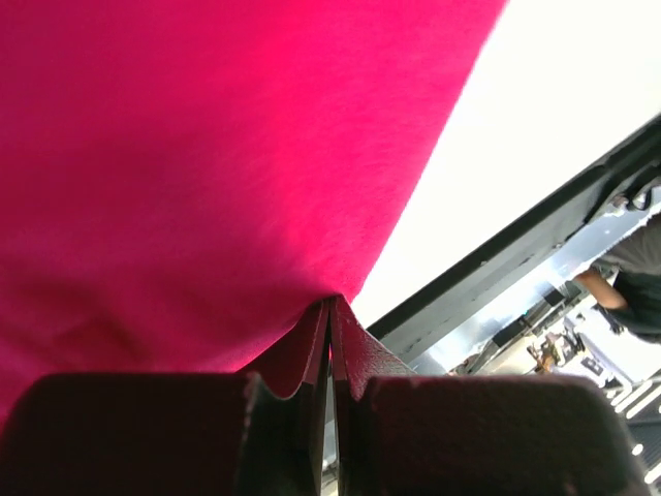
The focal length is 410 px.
Query: Distance between point <429, 141> and point <296, 220> please
I need it in cm.
Result: 5.0
Query: please estimate depth for point <429, 141>
I need it in cm.
Result: 12.9
Query: What is the distance between the camera and point <583, 313>? I need it in cm.
Result: 377.0
